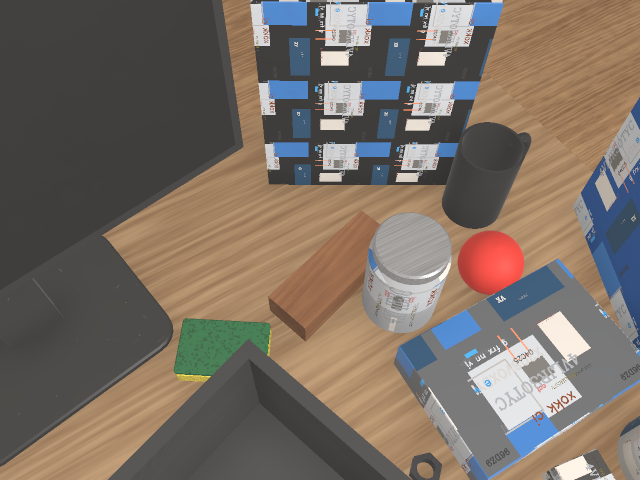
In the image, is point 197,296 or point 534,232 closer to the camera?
point 197,296

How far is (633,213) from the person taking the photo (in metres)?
0.603

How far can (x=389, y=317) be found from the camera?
1.998 ft

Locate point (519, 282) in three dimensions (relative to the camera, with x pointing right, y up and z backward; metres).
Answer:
(0.198, -0.042, -0.620)

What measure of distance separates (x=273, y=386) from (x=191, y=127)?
237 millimetres

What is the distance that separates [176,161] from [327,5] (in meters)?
0.193

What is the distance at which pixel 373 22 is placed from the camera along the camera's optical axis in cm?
54.0

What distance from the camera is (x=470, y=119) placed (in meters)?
0.796

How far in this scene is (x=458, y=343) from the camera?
585mm

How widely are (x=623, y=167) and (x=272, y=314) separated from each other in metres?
0.380

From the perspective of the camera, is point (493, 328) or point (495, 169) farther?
point (495, 169)

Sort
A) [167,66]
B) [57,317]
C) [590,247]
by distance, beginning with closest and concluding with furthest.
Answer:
1. [167,66]
2. [57,317]
3. [590,247]

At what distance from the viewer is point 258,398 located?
586 millimetres

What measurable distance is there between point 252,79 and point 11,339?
1334 millimetres

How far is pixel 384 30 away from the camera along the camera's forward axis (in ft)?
1.797

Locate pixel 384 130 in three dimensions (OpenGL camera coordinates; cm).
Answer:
(6.8, 11.5, -65.8)

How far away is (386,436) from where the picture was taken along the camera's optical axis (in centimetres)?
58.6
